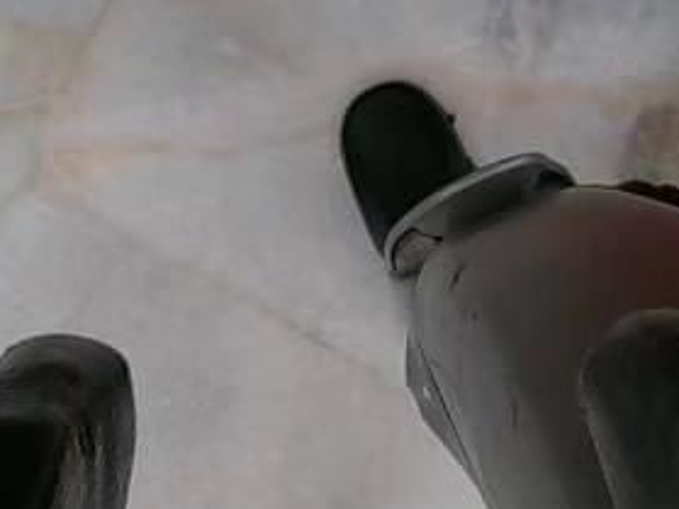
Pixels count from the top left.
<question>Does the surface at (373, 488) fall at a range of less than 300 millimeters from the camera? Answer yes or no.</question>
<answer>no</answer>
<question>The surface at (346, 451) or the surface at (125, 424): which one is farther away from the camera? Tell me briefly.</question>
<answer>That would be the surface at (346, 451).</answer>
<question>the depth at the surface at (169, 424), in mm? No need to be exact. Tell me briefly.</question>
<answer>Roughly 654 millimeters.</answer>
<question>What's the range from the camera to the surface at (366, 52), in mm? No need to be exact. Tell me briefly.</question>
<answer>Roughly 613 millimeters from the viewpoint.</answer>
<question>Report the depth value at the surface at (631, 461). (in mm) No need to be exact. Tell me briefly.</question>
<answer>Looks like 96 millimeters.</answer>
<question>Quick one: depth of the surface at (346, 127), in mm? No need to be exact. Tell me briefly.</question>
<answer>Estimated at 615 millimeters.</answer>
